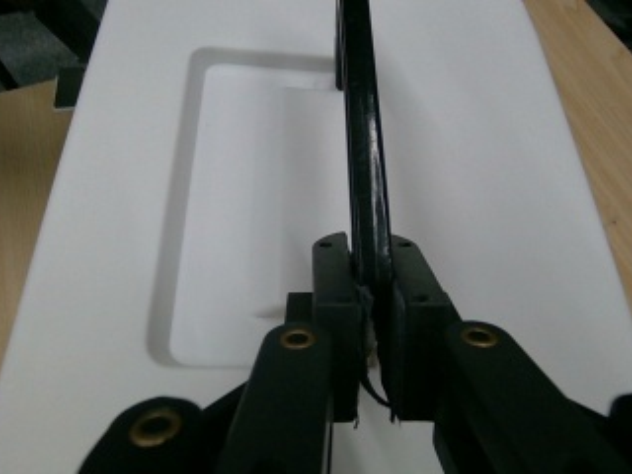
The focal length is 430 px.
Q1. Estimate the real-world distance between the surface at (397, 269) and the surface at (593, 119). (Unit: mm)
A1. 381 mm.

Q2. Estimate the real-world distance between the surface at (186, 299) and the surface at (465, 271). (Unit: mm)
A2. 104 mm.

Q3. Estimate the real-world distance between the surface at (613, 208) and the surface at (625, 20). (Unit: mm)
A3. 1350 mm.

Q4. Which is the more faraway one, the surface at (534, 394) or the surface at (397, 269)?
A4. The surface at (397, 269).

Q5. Between the surface at (186, 299) and the surface at (593, 119), how much farther out is the latter? (Unit: mm)
A5. 212 mm.

